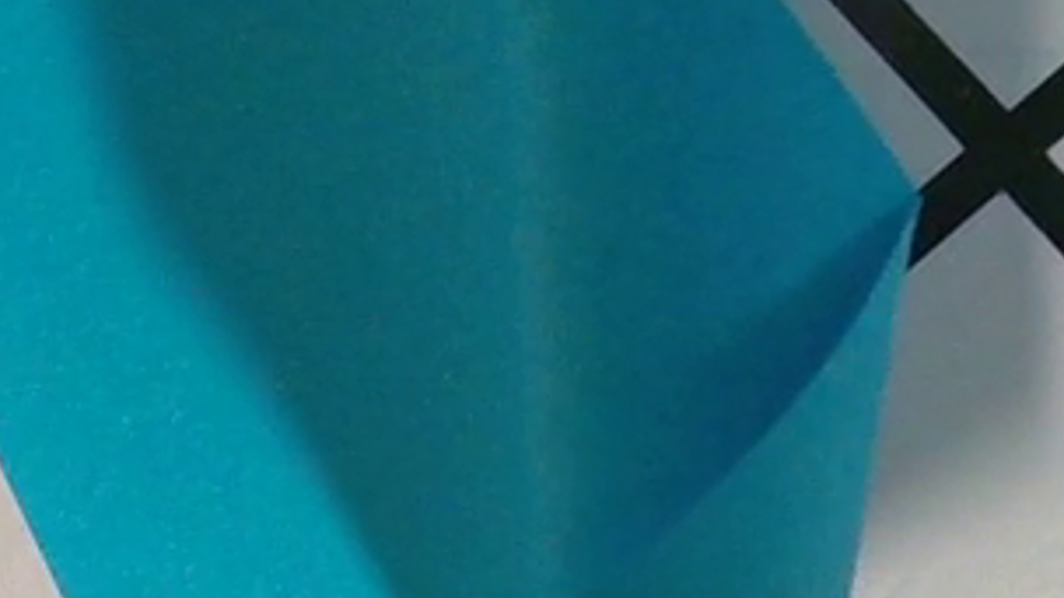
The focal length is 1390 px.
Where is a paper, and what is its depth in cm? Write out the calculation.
Position in the image: (369, 190)
Opposite edges: (22, 504), (885, 145)
Size in the image = √((885 − 22)² + (504 − 145)²) = 935 px
Actual size ≈ 7.7 cm
Depth = focal length × actual size ÷ size in the image = 1390 × 7.7 ÷ 935 = 11.4 cm
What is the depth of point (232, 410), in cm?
11.0
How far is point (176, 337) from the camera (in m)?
0.111
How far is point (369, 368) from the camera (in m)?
0.107
